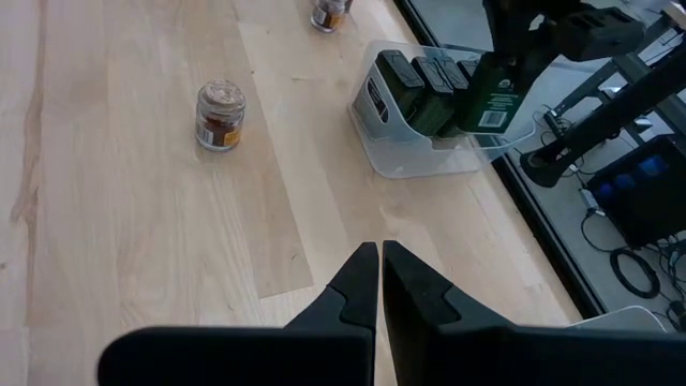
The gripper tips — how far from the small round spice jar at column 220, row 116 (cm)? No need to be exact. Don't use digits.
twenty-three centimetres
